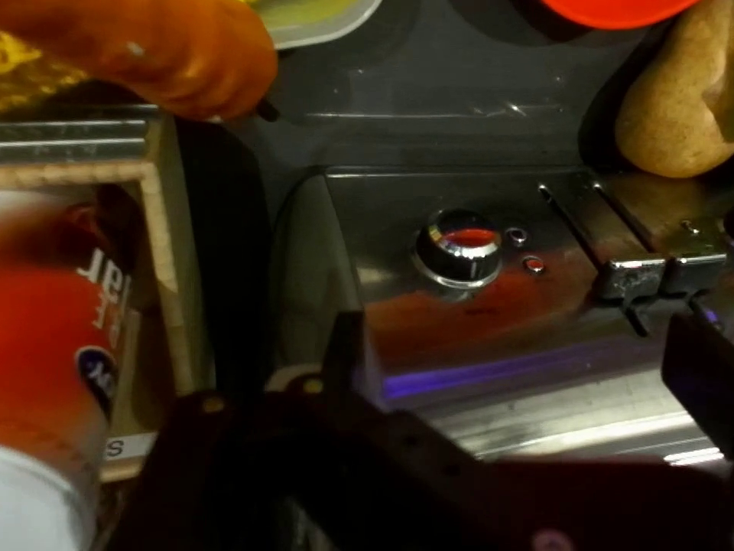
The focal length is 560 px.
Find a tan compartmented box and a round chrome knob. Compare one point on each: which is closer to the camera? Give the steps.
Tan compartmented box: at (105, 146), depth ≈ 19.9 cm
Round chrome knob: at (459, 239), depth ≈ 22.7 cm
Compare the depths: 19.9 < 22.7
Closer: tan compartmented box
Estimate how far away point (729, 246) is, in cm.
27.8
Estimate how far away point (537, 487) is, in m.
0.084
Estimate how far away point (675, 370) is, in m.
0.156
